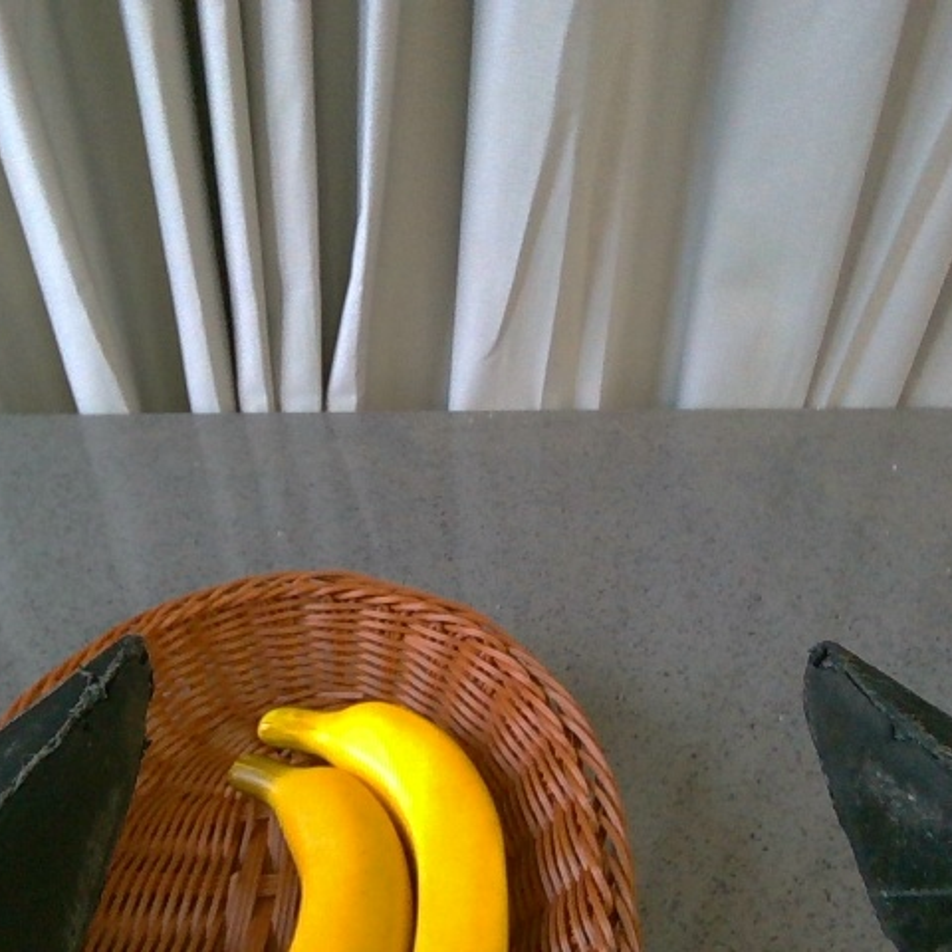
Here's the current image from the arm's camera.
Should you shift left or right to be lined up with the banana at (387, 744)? Left
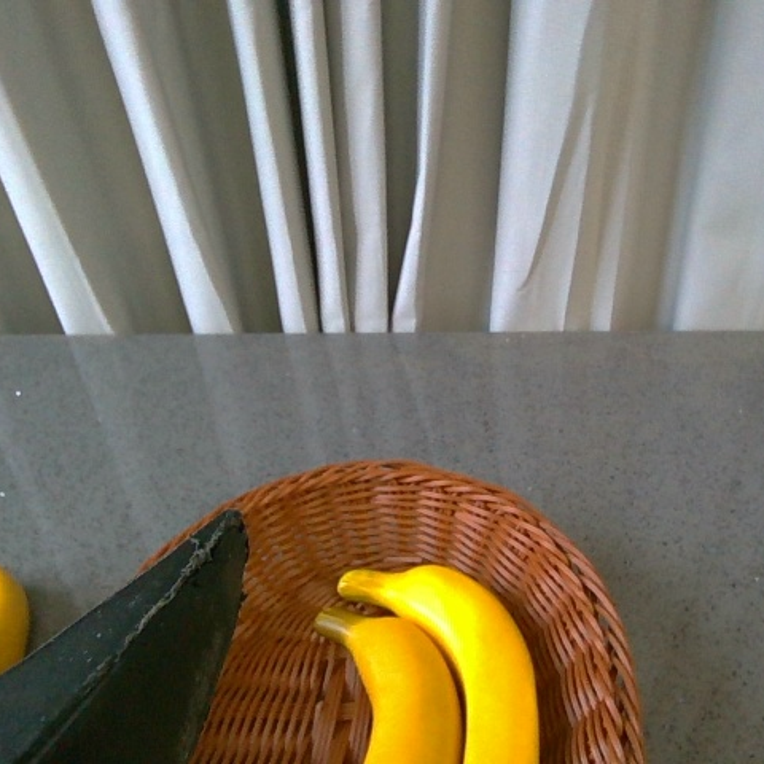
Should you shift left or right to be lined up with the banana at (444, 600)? Left
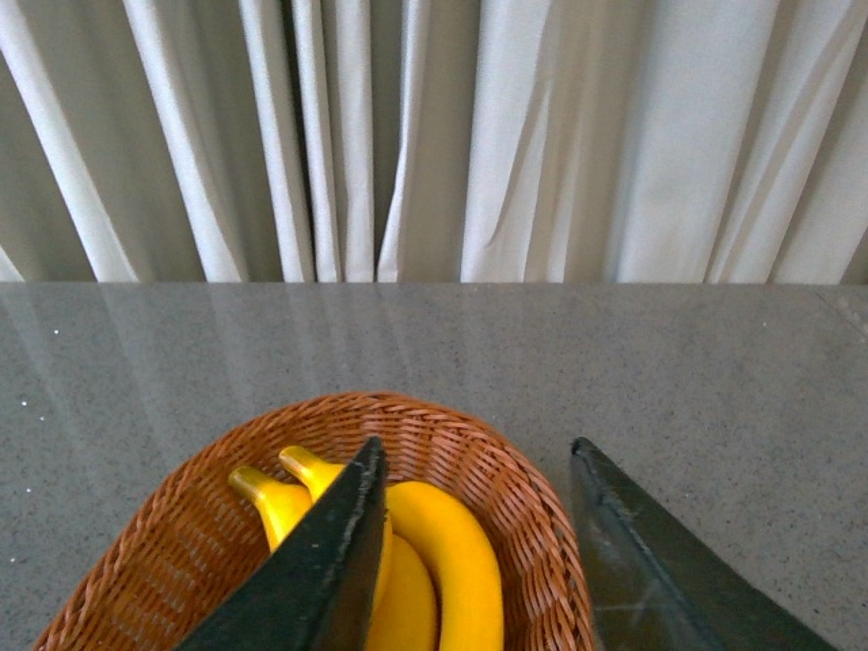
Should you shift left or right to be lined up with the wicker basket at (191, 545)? Left
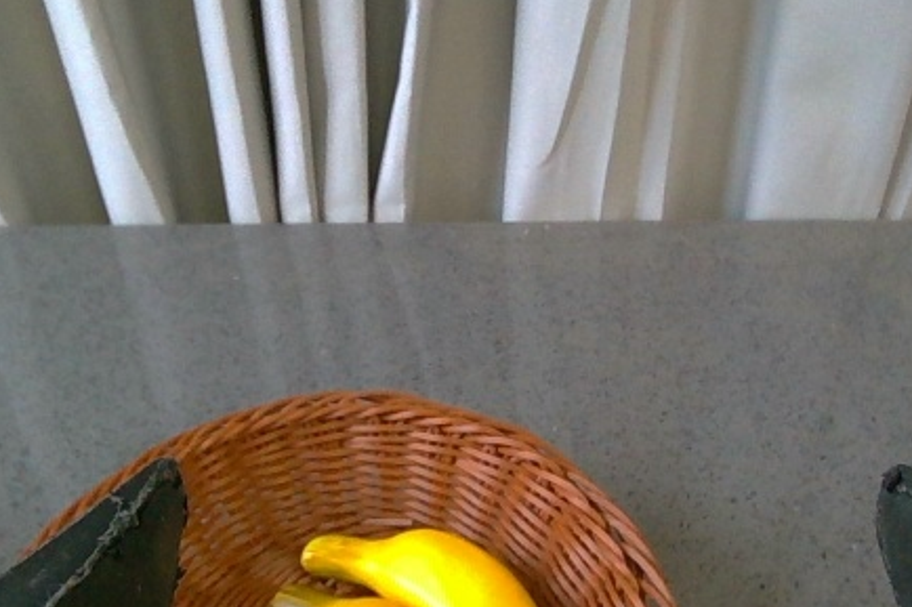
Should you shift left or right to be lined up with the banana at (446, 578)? Left
